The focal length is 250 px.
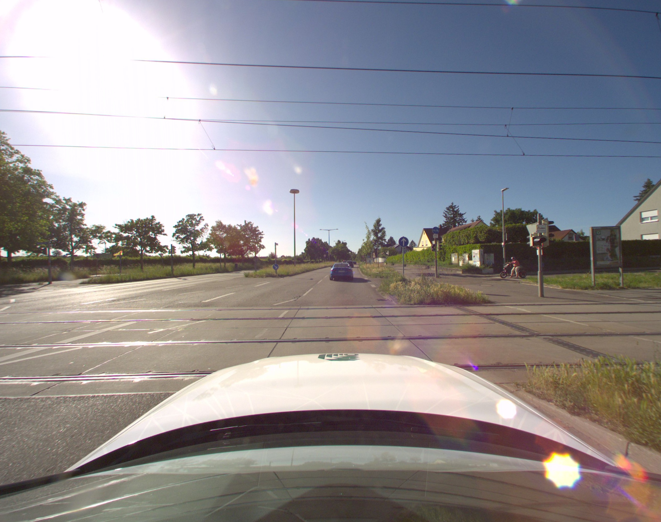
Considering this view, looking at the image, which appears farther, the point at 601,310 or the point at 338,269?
the point at 338,269

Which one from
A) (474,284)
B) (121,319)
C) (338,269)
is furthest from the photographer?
(338,269)

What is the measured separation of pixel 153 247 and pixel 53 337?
44.4 m

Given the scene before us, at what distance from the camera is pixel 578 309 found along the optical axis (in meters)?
7.84

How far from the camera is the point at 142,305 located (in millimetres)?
9411

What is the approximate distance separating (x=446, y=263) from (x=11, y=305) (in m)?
31.3

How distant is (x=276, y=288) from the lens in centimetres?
1458

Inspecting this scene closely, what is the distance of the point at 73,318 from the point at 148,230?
4096 centimetres

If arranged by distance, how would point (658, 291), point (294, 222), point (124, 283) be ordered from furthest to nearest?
1. point (294, 222)
2. point (124, 283)
3. point (658, 291)

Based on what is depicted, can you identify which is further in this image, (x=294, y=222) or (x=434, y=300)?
(x=294, y=222)

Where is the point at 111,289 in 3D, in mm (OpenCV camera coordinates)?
(-13784, 1833, 15262)

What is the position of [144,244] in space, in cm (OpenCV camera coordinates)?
(-3046, -242, 3962)

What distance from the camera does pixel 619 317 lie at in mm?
6533

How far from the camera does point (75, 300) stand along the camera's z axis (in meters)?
10.9

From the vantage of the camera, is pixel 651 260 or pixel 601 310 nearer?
pixel 601 310

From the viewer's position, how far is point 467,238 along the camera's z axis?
27303 millimetres

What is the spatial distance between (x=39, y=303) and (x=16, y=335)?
704 cm

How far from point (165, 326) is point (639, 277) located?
75.4 ft

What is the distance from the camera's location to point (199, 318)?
23.3 ft

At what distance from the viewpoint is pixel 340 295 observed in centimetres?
1151

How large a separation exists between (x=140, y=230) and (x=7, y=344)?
1763 inches

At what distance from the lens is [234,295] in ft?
38.8

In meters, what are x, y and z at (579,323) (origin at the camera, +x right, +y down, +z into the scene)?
(5.89, 1.53, 5.95)
